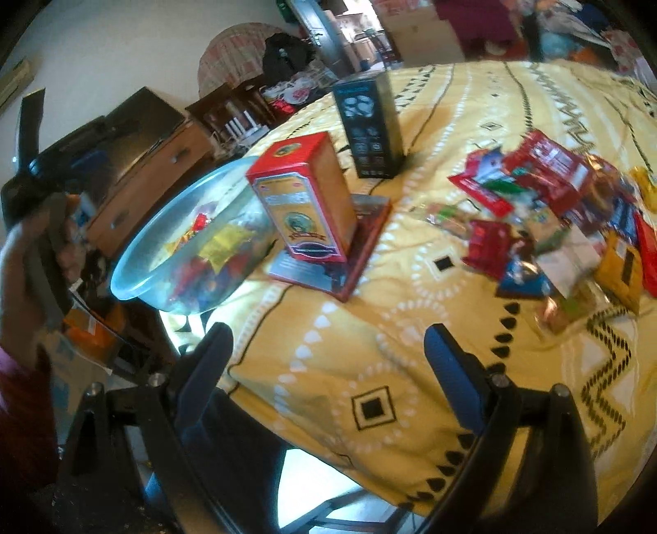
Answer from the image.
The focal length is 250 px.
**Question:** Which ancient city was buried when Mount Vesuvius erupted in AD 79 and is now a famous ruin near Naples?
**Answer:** Pompeii was buried by the eruption.

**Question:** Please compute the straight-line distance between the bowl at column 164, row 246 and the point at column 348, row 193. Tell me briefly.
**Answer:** The bowl at column 164, row 246 and the point at column 348, row 193 are 44.2 centimetres apart.

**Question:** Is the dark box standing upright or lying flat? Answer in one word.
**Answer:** Upright

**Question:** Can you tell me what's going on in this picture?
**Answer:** A gripper is held over a yellow patterned cloth with a pile of colourful wrapped sweets, a red box, a dark box and a clear bowl holding more wrapped items.

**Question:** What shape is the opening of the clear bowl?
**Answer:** The bowl's opening is round.

